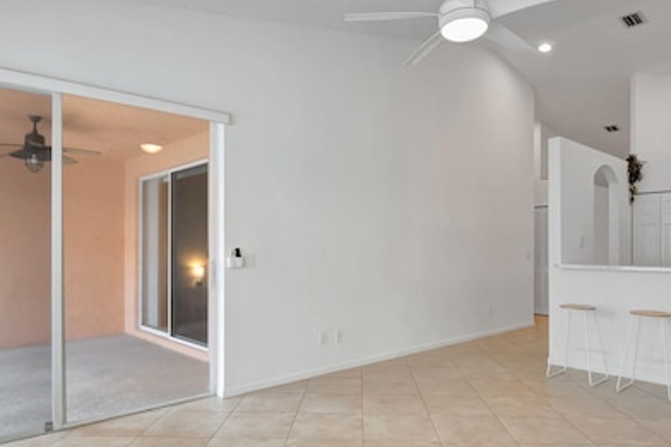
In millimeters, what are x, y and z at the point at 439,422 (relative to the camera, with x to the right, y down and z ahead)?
(777, 1496, 3439)

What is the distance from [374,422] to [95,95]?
3.16 m

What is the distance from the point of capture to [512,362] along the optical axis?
518 centimetres

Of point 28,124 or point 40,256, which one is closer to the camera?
point 28,124

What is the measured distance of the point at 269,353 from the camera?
432 centimetres

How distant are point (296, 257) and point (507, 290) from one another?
3924mm

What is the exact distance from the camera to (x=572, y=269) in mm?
4914

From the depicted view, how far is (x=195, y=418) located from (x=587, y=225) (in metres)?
4.57

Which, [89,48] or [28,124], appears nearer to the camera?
[89,48]

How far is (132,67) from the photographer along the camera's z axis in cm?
371

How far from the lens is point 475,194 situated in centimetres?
653

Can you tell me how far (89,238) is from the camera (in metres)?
6.42

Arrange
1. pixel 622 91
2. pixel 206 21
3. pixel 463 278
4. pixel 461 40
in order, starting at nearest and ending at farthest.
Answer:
pixel 461 40, pixel 206 21, pixel 463 278, pixel 622 91

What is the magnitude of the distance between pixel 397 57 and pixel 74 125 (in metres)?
3.54

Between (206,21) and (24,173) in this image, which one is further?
(24,173)

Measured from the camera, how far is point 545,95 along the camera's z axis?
836 cm

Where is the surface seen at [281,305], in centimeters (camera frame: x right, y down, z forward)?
(-51, 79, 442)

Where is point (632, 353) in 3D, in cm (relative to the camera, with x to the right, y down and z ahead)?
(290, 128, 451)

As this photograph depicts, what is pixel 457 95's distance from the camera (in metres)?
6.31

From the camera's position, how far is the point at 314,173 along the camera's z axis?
4.71 m

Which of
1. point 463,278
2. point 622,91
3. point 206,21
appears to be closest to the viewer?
point 206,21

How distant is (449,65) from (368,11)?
211 centimetres

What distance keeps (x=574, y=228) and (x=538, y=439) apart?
9.02 ft
